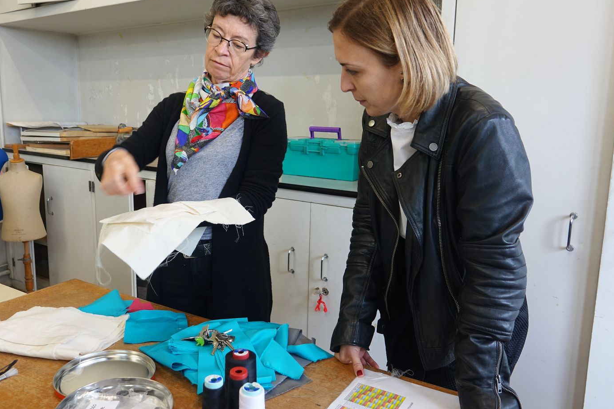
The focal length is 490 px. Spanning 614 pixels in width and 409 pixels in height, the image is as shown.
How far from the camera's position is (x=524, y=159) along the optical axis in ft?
2.85

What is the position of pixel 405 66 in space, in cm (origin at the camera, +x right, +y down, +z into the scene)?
(17, -24, 87)

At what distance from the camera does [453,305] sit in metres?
1.00

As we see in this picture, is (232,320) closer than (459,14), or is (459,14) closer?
(232,320)

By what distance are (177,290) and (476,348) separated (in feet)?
2.78

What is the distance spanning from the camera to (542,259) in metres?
1.55

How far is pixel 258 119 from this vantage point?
138 centimetres

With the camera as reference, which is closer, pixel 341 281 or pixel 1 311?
pixel 1 311

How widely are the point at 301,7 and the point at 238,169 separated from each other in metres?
1.47

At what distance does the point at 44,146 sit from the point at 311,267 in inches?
79.8

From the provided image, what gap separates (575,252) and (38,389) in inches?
57.1

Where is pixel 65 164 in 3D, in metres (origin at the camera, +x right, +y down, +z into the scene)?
(-1.46, -0.25, 2.93)

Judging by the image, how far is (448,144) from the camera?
3.04 ft

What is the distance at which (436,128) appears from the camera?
3.08 ft

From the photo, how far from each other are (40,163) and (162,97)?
0.88 meters

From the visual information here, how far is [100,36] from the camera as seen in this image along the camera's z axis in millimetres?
3389

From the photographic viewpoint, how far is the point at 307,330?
2.14 m

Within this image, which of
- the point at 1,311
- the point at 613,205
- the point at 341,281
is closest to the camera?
the point at 1,311

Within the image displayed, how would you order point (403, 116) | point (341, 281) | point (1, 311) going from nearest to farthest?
point (403, 116)
point (1, 311)
point (341, 281)

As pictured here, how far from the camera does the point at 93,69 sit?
137 inches

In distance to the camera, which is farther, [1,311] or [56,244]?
[56,244]

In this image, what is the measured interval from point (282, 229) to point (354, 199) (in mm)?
395

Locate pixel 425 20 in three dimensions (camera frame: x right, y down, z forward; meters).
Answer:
(0.21, -0.32, 0.87)
